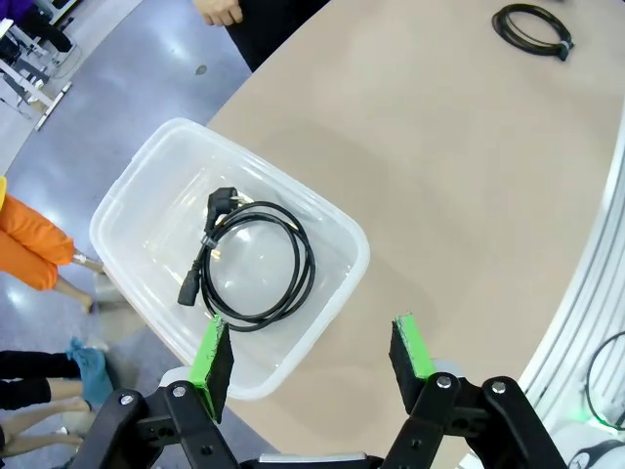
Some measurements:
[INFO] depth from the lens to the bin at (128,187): 432mm
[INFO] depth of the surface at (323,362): 412mm
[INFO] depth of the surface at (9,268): 1016mm
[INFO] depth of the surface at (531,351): 357mm
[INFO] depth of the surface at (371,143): 485mm
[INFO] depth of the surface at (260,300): 445mm
